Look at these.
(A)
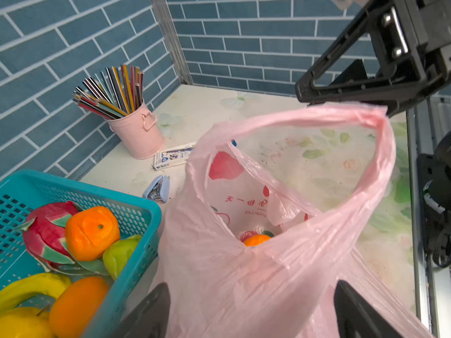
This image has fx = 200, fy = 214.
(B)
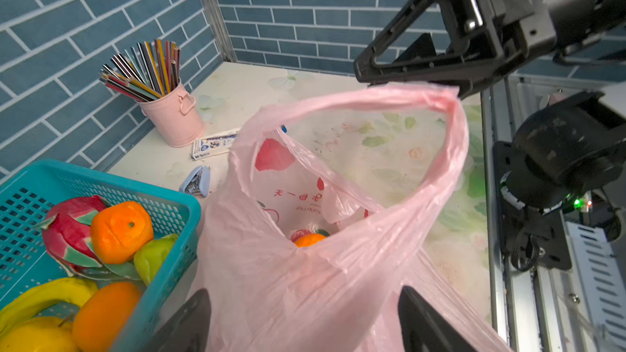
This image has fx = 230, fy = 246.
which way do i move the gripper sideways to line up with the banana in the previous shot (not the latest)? Left
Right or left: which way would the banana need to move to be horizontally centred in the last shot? Right
